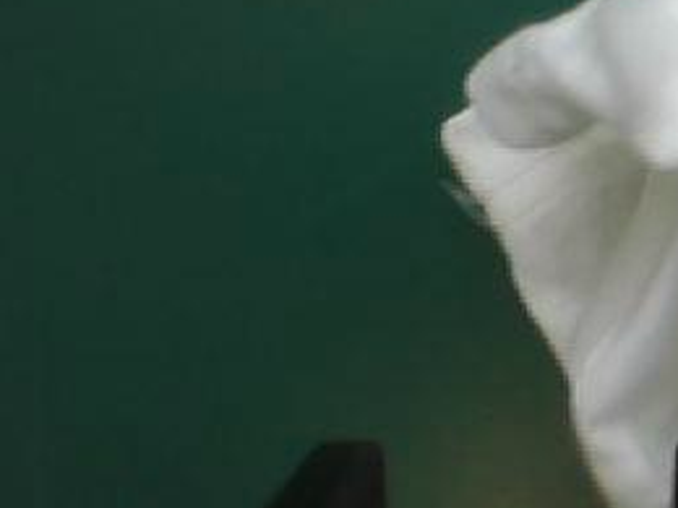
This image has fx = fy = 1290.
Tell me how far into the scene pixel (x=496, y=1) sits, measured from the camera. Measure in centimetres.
23.1
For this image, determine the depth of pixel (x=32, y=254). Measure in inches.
11.2
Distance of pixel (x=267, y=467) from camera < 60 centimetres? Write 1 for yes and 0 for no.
1
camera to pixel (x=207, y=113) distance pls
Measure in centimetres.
26.2
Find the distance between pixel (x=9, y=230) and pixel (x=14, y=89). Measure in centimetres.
3.0
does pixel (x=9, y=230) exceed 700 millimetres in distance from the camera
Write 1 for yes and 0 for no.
0
